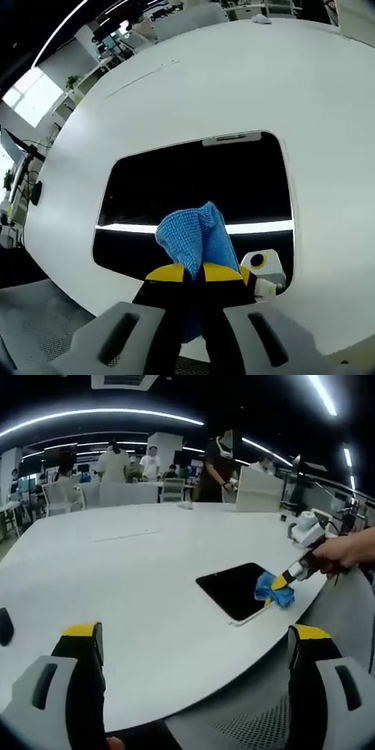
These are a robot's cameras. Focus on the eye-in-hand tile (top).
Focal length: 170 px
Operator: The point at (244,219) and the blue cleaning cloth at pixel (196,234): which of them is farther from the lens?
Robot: The point at (244,219)
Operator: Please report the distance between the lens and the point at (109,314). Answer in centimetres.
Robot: 4.7 centimetres
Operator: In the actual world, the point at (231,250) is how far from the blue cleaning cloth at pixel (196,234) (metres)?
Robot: 0.028 metres
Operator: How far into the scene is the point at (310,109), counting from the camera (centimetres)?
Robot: 14.9 centimetres
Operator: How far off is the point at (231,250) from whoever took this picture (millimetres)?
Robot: 104 millimetres
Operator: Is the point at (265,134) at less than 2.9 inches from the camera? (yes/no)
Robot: No
